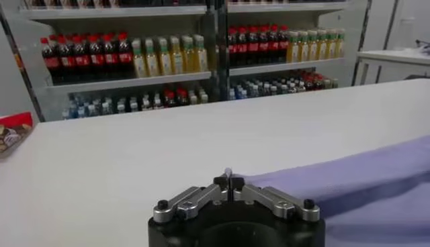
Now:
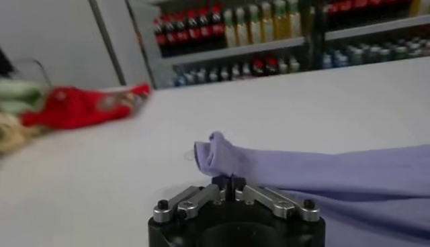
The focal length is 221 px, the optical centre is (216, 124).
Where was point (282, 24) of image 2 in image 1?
[191, 58]
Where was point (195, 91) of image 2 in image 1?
[100, 122]
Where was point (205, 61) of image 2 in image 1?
[110, 90]
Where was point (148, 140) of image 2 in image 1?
[25, 192]
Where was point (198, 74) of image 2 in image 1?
[102, 104]
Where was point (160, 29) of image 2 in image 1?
[52, 51]
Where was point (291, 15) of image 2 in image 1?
[198, 51]
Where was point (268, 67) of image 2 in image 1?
[179, 98]
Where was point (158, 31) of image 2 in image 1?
[48, 53]
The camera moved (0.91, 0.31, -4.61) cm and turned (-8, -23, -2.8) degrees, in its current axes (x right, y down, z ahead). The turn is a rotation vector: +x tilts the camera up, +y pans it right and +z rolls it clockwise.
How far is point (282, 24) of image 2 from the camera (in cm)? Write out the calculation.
Same point in image 1: (191, 58)
Lens distortion: small
Without the rotation = (191, 58) rotated by (8, 23, 2.8) degrees = (287, 20)
Disparity in x = 287 − 282 = 5 px, too small to triangulate
Estimated depth ≈ 121.3 cm
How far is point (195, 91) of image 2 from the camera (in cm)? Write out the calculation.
Same point in image 1: (100, 122)
Lens distortion: small
Without the rotation = (100, 122) rotated by (8, 23, 2.8) degrees = (198, 89)
Disparity in x = 198 − 195 = 3 px, too small to triangulate
Estimated depth ≈ 57.3 cm
